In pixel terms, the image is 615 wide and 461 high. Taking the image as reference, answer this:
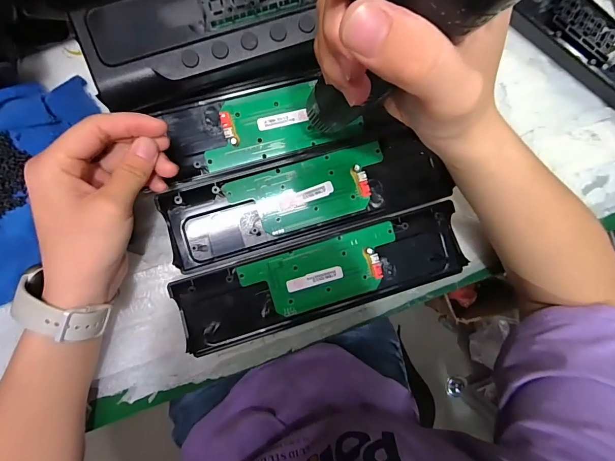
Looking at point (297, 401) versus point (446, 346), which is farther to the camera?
point (446, 346)

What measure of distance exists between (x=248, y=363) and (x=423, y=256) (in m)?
0.185

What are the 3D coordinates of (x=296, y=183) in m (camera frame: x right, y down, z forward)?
(-0.009, -0.041, 0.299)

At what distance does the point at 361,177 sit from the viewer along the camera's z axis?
0.298m

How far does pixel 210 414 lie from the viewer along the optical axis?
0.453 m

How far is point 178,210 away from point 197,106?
89 mm

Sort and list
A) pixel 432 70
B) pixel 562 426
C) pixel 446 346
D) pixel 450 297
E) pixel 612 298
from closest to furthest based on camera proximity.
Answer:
pixel 432 70 < pixel 562 426 < pixel 612 298 < pixel 450 297 < pixel 446 346

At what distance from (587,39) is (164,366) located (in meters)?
0.488

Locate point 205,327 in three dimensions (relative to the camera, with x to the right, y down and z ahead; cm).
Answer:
(-8.7, 8.2, 29.5)

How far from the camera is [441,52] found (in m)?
0.112

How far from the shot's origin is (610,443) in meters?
0.204

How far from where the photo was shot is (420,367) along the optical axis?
3.705ft

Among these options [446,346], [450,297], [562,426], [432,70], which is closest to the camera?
[432,70]

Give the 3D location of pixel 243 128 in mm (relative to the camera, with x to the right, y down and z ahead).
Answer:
(-54, -86, 294)

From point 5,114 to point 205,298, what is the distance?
214 millimetres

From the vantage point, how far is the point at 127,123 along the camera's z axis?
228 millimetres

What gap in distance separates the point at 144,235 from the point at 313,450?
0.237 meters

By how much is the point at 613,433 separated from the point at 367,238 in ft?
0.648

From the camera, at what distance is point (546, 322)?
0.270m

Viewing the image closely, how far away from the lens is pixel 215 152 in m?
0.294

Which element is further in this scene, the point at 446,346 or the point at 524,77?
the point at 446,346

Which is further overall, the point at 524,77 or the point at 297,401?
the point at 297,401

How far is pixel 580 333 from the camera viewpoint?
0.251 m
